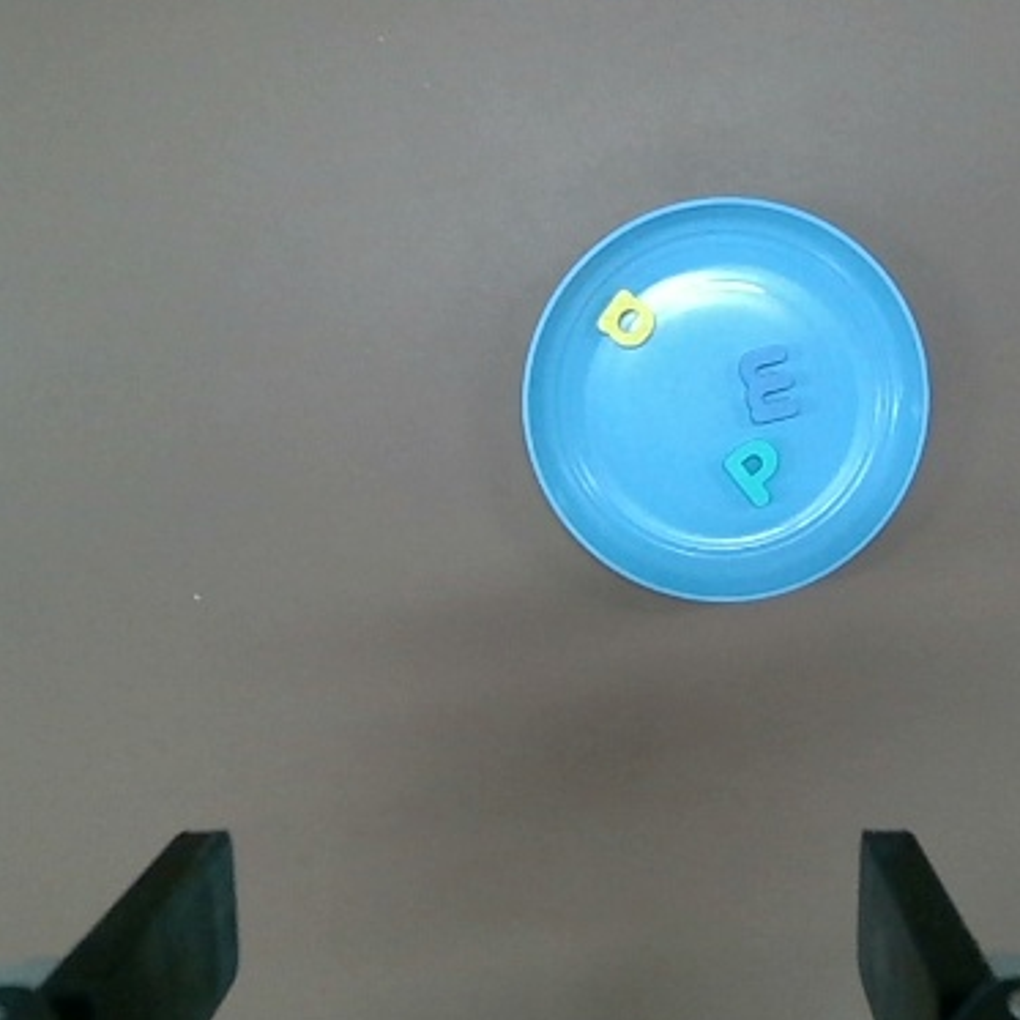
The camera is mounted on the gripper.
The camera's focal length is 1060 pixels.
Question: How far away does the blue plate at (728, 359) sit from the point where this was shot (inches)? Reply in plain English.
Answer: It's roughly 20.9 in from the lens.

Question: Would a 10 in slot accommodate the blue plate at (728, 359) widthwise?
Answer: Yes.

